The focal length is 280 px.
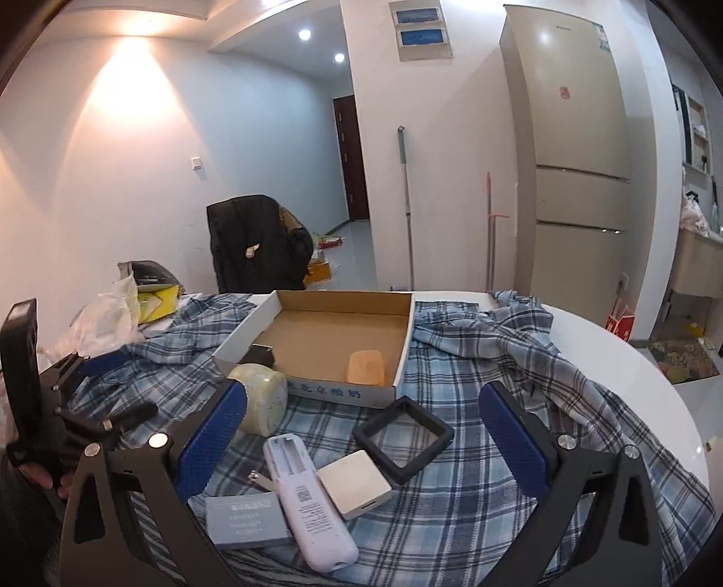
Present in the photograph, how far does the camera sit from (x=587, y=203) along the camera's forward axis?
2.810ft

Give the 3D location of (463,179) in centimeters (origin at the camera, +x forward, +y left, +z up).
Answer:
(144.6, -60.7, 71.6)

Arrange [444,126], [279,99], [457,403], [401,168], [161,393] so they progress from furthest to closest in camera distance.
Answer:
[279,99] > [401,168] > [444,126] > [161,393] > [457,403]

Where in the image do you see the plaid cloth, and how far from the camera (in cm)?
[468, 399], 27.5 cm

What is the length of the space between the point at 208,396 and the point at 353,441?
8.02 inches

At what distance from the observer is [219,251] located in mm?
1503

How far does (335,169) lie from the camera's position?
13.269 ft

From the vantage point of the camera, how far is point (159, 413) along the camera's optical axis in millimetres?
275

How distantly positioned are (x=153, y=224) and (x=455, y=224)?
1.99 meters

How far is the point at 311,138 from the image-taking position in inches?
128.17

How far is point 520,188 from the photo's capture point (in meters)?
1.25

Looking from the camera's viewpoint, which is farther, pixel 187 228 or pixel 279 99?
pixel 279 99

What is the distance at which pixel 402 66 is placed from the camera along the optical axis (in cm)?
120.9

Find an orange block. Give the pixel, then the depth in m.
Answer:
(366, 367), 0.316 m

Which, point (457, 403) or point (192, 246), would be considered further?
point (192, 246)

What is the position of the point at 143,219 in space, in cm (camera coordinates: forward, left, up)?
(136.0, 143.1, 54.4)

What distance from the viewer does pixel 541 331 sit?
319 millimetres

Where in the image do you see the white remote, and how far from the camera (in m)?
(310,501), 0.175 m

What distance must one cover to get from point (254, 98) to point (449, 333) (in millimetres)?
3017

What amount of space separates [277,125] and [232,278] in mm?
2077
